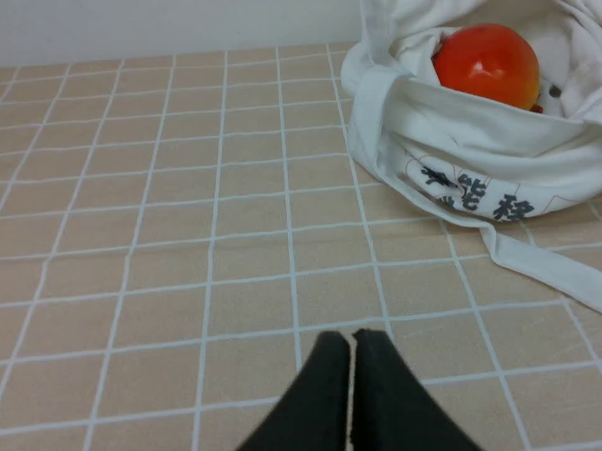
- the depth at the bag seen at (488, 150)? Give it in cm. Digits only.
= 31.4
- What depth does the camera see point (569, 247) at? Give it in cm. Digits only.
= 32.4
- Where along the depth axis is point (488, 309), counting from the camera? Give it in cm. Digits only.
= 29.6
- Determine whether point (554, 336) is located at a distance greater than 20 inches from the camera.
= No
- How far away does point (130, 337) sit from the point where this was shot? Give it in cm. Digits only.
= 30.2
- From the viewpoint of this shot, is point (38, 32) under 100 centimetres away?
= Yes
